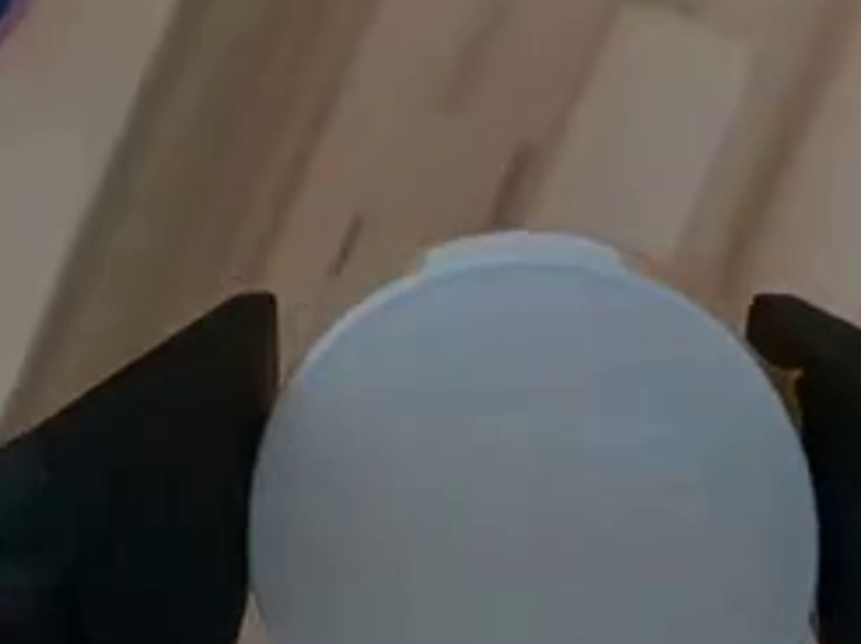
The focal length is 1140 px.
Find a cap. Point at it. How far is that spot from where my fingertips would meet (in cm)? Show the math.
Where the fingertips would meet: pixel (529, 358), depth ≈ 11.0 cm
Cap: pixel (537, 554), depth ≈ 8.5 cm
Ahead = object depth - fingertip depth = 8.5 - 11.0 = -2.5 cm
Right of the fingertips ≈ -0.2 cm
Down from the fingertips ≈ 1.1 cm
Distance = sqrt(ahead^2 + right^2 + down^2) = sqrt((-2.5)^2 + (-0.2)^2 + 1.1^2) = 2.7 cm
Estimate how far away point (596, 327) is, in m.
0.086
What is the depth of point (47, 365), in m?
0.214
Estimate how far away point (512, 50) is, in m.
0.343
